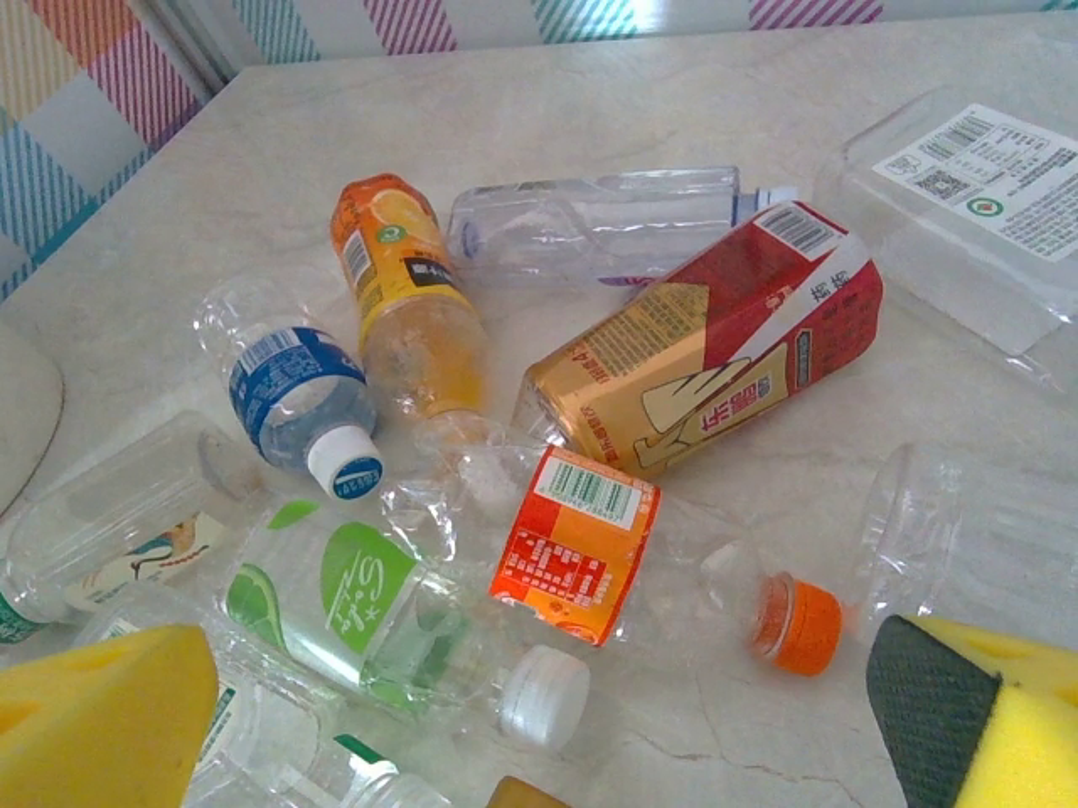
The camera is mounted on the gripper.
the orange cap near (807, 627) est. width	2.6 cm.
